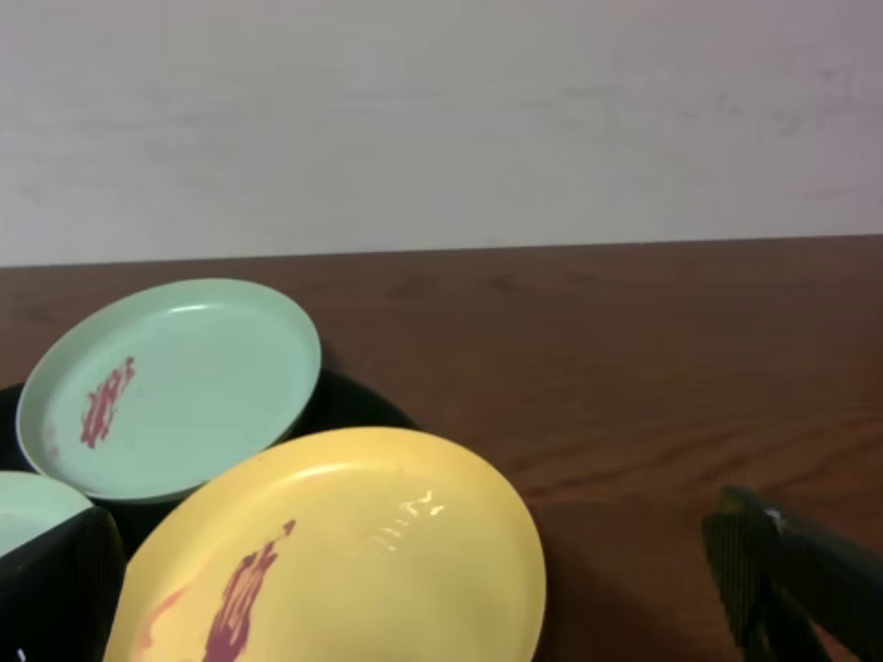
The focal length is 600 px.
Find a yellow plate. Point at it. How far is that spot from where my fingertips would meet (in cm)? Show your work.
Where the fingertips would meet: at (396, 547), depth ≈ 9.5 cm
Yellow plate: at (352, 552), depth ≈ 27.2 cm
Ahead = object depth - fingertip depth = 27.2 - 9.5 = 17.7 cm
Right of the fingertips ≈ -2.0 cm
Down from the fingertips ≈ 6.8 cm
Distance = sqrt(ahead^2 + right^2 + down^2) = sqrt(17.7^2 + (-2.0)^2 + 6.8^2) = 19.1 cm
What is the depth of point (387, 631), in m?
0.240
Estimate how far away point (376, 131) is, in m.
0.544
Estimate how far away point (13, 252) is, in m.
0.605
